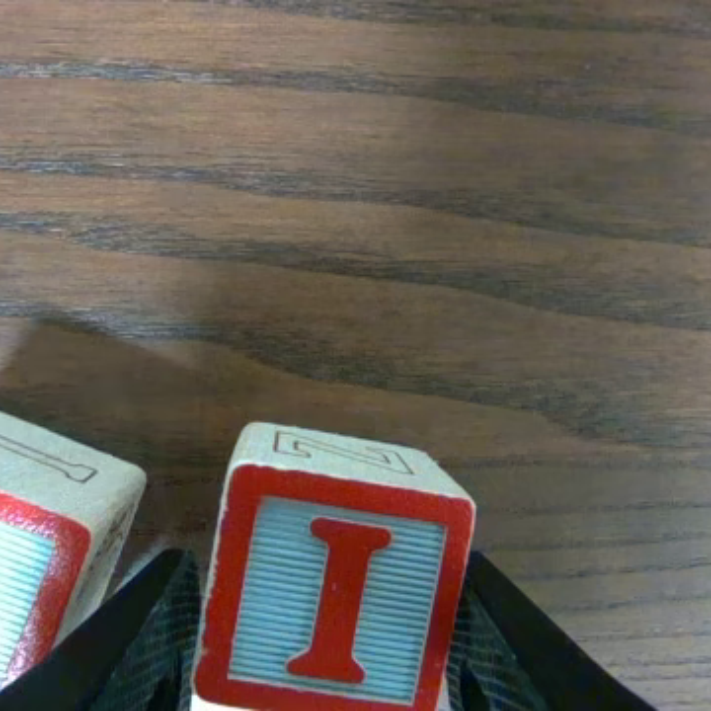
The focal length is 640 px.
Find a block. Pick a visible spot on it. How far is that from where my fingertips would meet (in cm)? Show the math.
Where the fingertips would meet: pixel (310, 583), depth ≈ 9.5 cm
Block: pixel (344, 530), depth ≈ 7.7 cm
Ahead = object depth - fingertip depth = 7.7 - 9.5 = -1.8 cm
Right of the fingertips ≈ 0.4 cm
Down from the fingertips ≈ -1.3 cm
Straight-line distance = √(ahead² + right² + down²) = √((-1.8)² + 0.4² + (-1.3)²) = 2.3 cm
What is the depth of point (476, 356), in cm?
10.5
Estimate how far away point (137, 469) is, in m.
0.101
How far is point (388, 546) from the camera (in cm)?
7.7
